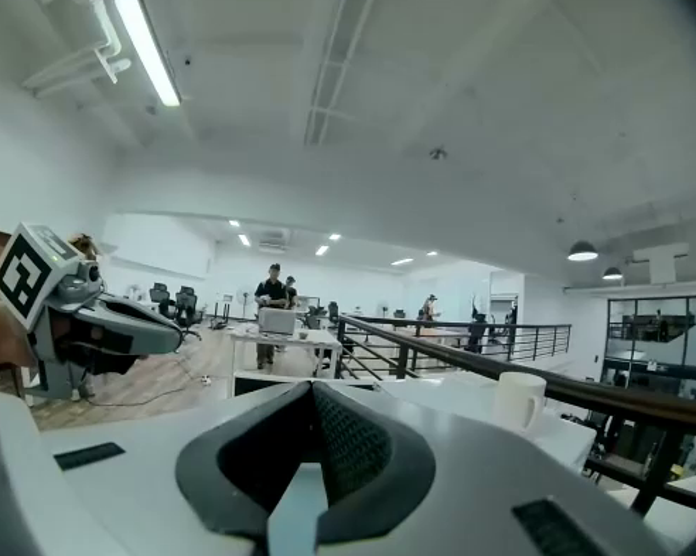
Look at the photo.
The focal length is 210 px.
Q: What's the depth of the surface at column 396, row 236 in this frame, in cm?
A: Roughly 308.0 cm
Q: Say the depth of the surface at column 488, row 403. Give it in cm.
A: Roughly 40.8 cm
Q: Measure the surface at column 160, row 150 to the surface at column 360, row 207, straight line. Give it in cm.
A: Roughly 311.4 cm
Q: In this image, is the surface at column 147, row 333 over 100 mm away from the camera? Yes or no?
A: Yes
